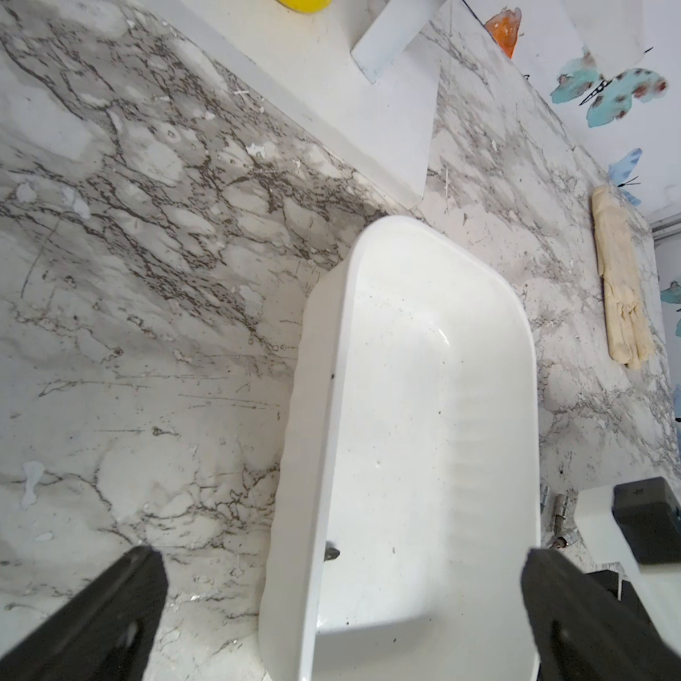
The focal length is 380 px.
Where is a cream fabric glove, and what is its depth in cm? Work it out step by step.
Pixel: (623, 302)
Opposite edges: (599, 187), (635, 369)
Size in pixels = √((635 - 599)² + (369 - 187)²) = 186 px
Physical size ≈ 24.8 cm
Distance from the camera = focal length × physical size / size in pixels = 380 × 24.8 / 186 = 50.7 cm
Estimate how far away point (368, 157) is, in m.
0.272
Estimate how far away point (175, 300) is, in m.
0.192
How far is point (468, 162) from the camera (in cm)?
37.6
